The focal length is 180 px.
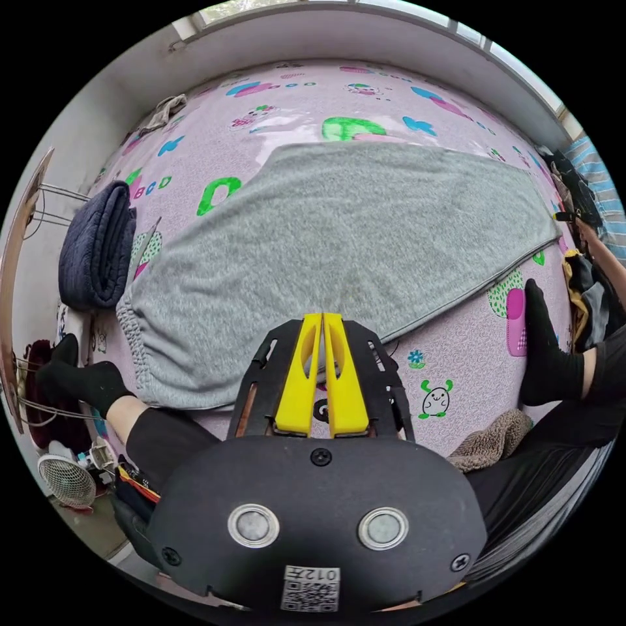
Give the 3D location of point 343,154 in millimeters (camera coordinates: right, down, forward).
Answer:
(44, -241, 205)

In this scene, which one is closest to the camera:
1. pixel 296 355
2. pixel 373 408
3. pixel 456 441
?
pixel 373 408

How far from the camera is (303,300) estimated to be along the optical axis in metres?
0.193

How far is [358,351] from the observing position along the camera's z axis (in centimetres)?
9.2

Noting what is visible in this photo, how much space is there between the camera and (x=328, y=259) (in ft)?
0.645

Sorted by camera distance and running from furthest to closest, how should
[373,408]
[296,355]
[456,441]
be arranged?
[456,441] > [296,355] > [373,408]

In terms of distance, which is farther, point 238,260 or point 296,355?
point 238,260

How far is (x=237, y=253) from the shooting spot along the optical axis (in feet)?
0.665

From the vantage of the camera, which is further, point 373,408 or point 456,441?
point 456,441

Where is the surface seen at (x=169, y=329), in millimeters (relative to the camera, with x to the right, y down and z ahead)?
(-175, 14, 180)

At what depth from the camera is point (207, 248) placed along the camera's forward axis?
0.198 metres

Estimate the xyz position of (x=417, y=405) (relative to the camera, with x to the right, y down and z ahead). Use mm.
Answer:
(129, 110, 192)

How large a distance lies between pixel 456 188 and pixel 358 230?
0.189 metres

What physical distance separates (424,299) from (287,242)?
17.1cm

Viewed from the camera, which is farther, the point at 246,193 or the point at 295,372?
the point at 246,193

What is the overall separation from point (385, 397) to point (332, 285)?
5.62 inches

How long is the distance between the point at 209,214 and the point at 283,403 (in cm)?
25.2

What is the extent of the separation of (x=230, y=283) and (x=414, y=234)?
0.756ft

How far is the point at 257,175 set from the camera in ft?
0.704

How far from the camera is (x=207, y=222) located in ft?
0.650

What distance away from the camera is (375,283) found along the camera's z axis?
7.63 inches

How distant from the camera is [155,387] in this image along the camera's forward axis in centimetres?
17.4

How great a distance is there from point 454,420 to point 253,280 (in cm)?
32.2
